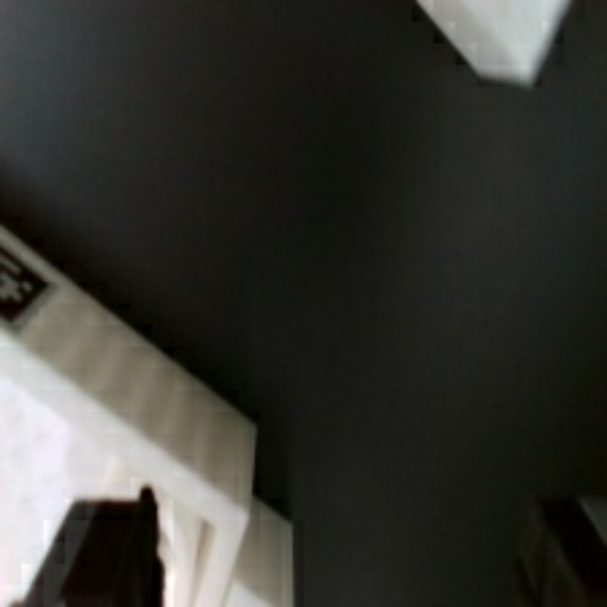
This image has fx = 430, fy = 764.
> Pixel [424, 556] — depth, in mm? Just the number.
169
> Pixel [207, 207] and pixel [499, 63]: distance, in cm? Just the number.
9.0
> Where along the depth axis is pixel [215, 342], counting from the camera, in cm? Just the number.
14.8
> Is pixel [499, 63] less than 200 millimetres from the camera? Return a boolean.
true
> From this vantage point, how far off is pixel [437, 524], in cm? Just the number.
16.6
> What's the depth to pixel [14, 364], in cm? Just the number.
11.3
